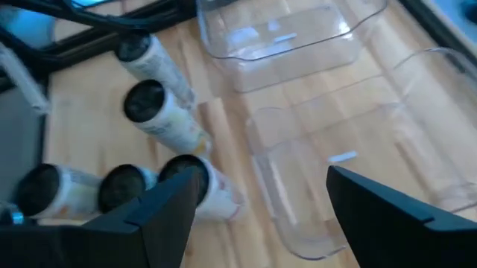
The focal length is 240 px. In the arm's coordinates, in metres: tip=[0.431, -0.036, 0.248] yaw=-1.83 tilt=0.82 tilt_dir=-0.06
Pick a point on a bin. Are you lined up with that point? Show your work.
Bin: pixel (305, 179)
Where the gripper would land if it went straight down: (288, 222)
Gap right in the image ≈ 0.030 m
Gap up in the image ≈ 0.060 m
Image right, in the arm's axes = (cos(yaw), sin(yaw)) = (cos(-1.83), sin(-1.83)) = (-0.256, -0.967)
Image up, in the arm's axes = (-sin(yaw), cos(yaw)) = (0.967, -0.256)
Move = gap right × image right + gap up × image up = 0.030 × (-0.256, -0.967) + 0.060 × (0.967, -0.256) = (0.050, -0.044) m
Target = tip + move = (0.431, -0.036) + (0.050, -0.044) = (0.481, -0.080) m
Length of the move = √(0.050² + (-0.044)²) = 0.067 m
Lined up (within 0.02 m)? 0.067 ≥ 0.02, so no
